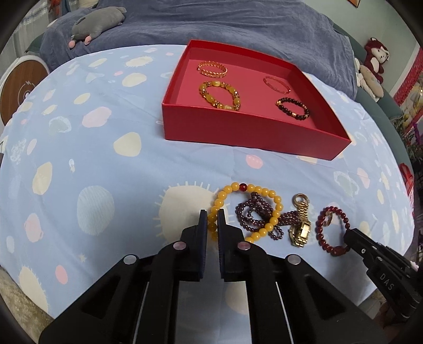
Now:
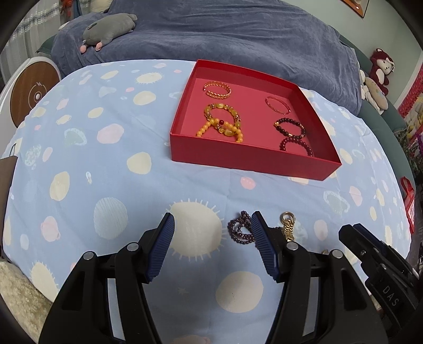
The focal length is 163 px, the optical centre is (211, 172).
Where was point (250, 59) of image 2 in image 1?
[243, 46]
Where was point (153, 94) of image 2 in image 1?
[144, 76]
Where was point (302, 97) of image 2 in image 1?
[302, 77]
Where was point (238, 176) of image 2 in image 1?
[242, 154]
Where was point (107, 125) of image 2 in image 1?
[93, 109]
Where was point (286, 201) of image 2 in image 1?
[298, 181]
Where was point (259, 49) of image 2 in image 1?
[252, 36]
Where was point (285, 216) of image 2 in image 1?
[297, 198]
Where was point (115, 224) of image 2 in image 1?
[100, 217]
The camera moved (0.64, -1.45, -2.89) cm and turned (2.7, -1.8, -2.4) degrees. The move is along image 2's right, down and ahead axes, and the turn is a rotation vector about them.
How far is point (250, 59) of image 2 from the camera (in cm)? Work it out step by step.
In image 1: (243, 46)
Lens distortion: too large to triangulate
Depth ≈ 69.2 cm
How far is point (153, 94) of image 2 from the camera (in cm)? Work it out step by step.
In image 1: (144, 76)
Lens distortion: too large to triangulate
Depth ≈ 27.4 cm
